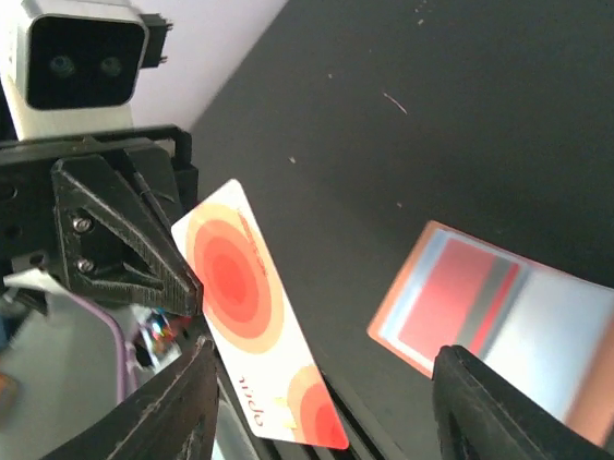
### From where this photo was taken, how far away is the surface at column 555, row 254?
28.1 cm

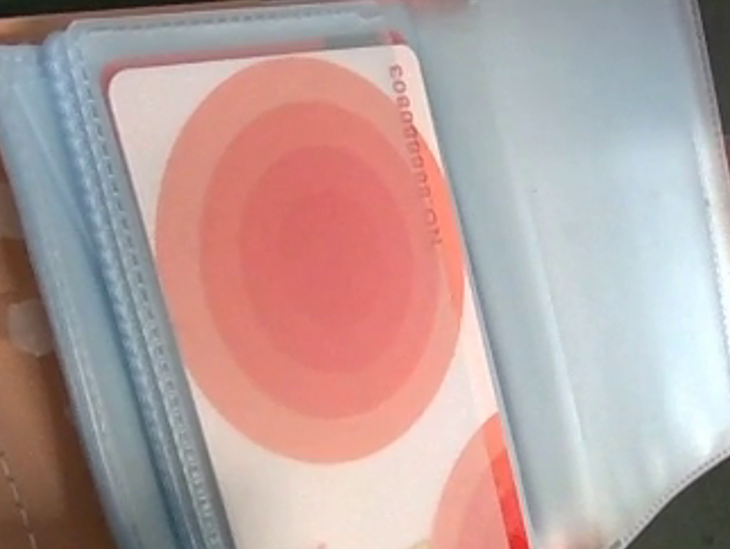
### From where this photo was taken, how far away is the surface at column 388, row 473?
12.1 cm

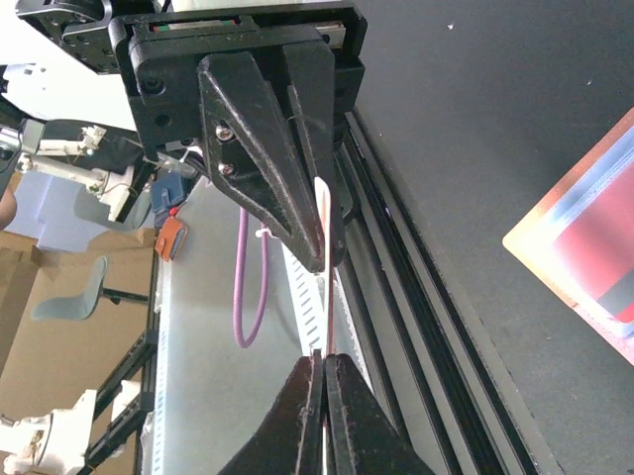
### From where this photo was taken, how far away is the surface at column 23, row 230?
351.2 cm

